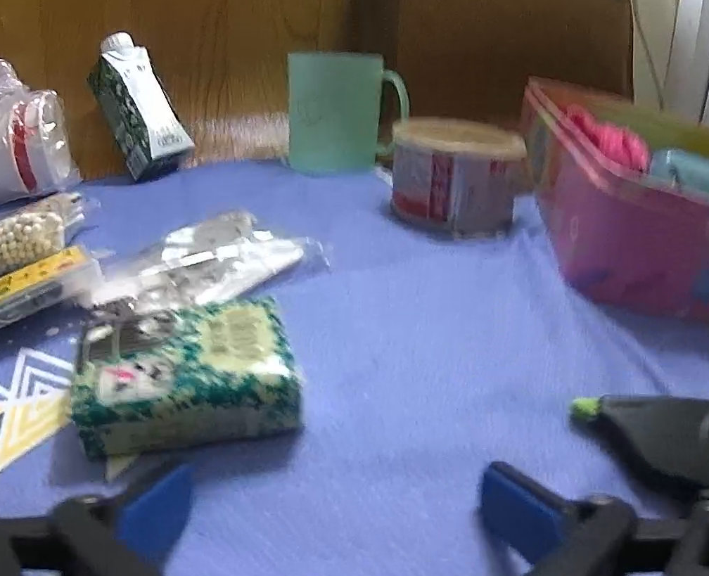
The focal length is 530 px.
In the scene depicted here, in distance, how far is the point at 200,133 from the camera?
0.475 meters

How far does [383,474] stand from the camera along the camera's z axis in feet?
0.521

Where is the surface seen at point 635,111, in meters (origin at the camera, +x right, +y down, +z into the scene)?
(0.290, -0.191, 0.468)

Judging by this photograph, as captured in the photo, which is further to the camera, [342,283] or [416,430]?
[342,283]

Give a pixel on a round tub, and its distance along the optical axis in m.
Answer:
(457, 174), 0.303 m

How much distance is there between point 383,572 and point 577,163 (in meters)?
0.238

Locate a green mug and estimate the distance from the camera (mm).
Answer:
[337, 111], 412 mm

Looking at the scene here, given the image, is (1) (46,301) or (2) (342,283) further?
(2) (342,283)

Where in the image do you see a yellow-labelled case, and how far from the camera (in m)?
(7, 301), 0.194 m

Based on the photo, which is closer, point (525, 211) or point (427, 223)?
point (427, 223)

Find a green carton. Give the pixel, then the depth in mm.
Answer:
(141, 104), 388 mm

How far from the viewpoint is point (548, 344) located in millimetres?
223

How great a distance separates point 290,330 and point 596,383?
132 millimetres

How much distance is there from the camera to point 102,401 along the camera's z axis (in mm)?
145

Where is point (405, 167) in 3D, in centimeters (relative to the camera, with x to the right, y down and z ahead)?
(3.2, -7.6, 32.2)

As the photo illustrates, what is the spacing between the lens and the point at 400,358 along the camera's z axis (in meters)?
0.210

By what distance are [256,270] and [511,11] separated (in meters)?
0.424

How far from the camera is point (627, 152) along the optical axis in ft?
1.276

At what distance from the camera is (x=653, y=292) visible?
0.247 metres

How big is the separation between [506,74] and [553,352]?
40.0 cm

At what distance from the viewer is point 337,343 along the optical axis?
21.6cm
